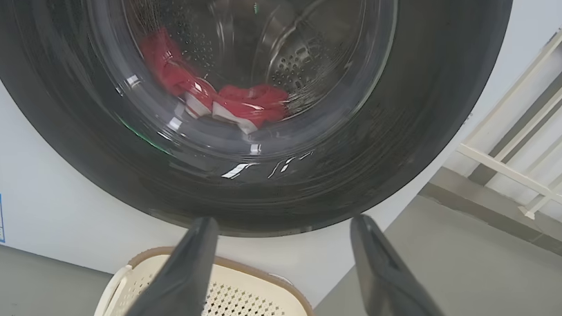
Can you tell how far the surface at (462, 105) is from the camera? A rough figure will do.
35 centimeters
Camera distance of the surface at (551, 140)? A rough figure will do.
150 centimeters
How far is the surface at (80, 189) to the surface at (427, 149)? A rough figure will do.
44 centimeters
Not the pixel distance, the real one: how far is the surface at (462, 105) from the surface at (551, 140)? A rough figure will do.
154 centimeters
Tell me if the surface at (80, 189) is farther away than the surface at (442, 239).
no
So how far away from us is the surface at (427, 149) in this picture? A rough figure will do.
38 centimeters
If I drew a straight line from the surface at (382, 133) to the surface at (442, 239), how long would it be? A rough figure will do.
98 centimeters
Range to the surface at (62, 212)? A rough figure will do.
47 centimeters
